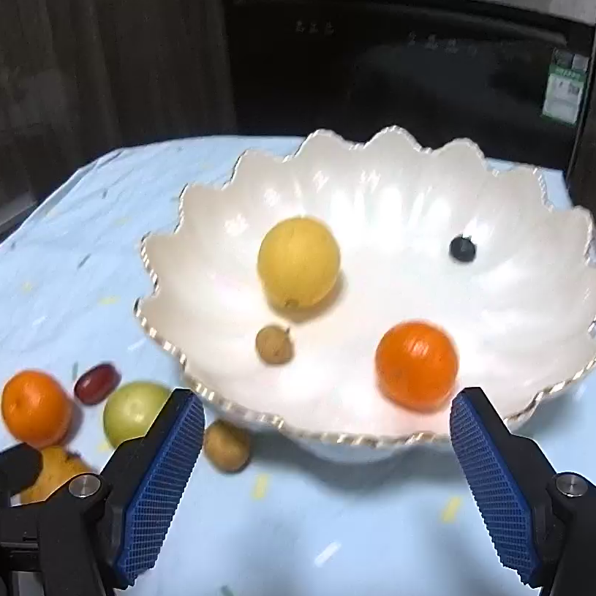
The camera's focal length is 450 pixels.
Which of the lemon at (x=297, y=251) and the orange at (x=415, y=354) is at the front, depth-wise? The orange
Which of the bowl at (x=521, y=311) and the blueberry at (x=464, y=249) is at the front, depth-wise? The bowl
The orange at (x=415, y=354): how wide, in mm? 43 mm
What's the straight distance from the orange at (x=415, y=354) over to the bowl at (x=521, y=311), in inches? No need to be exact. 4 in
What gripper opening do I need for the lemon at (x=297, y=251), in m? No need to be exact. 0.05 m
